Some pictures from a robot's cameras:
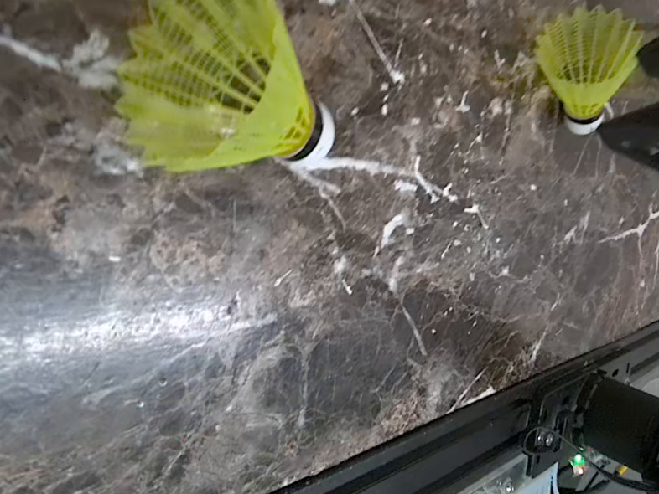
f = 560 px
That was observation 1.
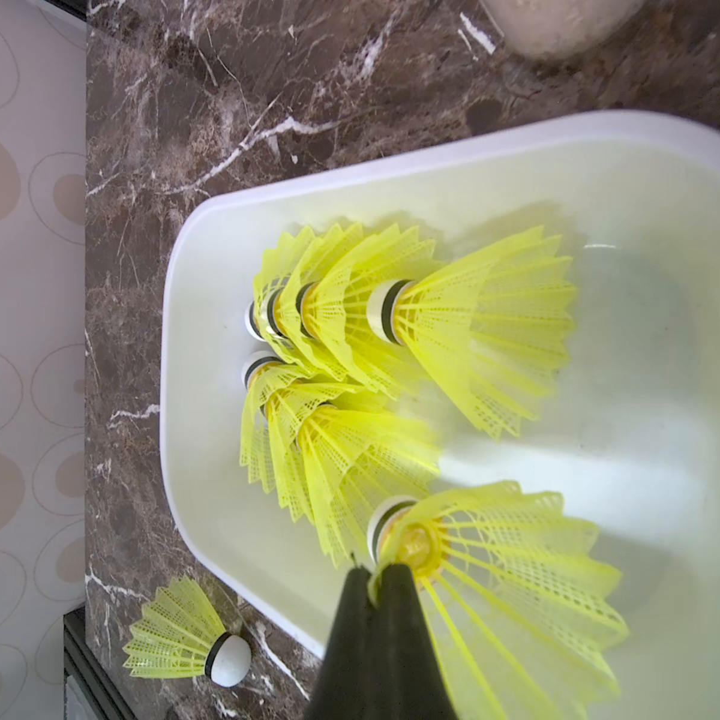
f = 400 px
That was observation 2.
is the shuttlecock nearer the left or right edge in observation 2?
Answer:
left
